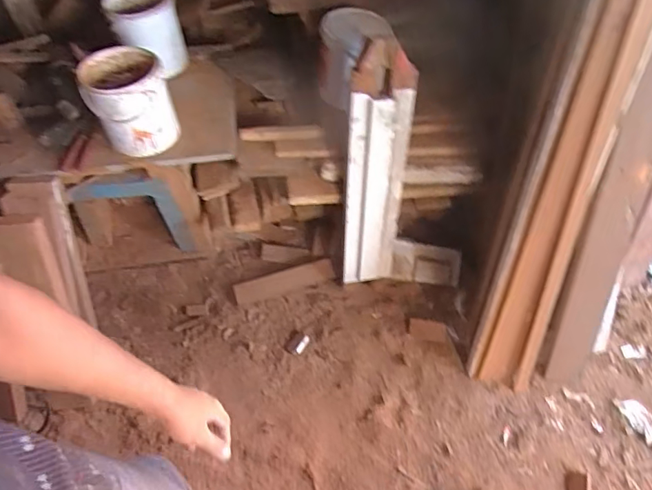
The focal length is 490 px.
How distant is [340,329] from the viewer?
5.133 feet

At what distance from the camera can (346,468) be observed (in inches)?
52.80

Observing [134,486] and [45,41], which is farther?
[45,41]

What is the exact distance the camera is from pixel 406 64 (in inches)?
42.84

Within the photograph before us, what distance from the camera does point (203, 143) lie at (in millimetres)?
1254

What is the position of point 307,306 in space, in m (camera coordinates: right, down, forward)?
(-0.060, 0.201, 1.595)

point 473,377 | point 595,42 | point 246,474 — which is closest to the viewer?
point 595,42

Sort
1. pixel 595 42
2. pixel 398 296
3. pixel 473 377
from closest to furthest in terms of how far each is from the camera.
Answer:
pixel 595 42 → pixel 473 377 → pixel 398 296

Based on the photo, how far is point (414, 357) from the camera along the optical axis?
1513mm

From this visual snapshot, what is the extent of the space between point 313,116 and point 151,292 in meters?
0.763

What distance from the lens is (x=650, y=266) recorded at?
5.469ft

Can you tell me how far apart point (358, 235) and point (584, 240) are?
0.605m

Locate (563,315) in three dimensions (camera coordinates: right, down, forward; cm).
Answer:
(69.4, 20.5, 143.0)

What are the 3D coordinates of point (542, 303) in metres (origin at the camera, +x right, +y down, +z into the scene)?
(0.625, 0.168, 1.415)

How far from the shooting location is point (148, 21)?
124.8cm

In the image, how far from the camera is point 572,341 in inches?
57.29

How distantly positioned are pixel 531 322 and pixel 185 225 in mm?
1086

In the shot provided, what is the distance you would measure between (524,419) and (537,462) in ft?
0.380

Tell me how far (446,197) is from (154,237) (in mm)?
955

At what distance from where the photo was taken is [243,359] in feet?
4.861

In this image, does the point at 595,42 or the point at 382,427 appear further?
the point at 382,427

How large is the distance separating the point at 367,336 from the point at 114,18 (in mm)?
1131
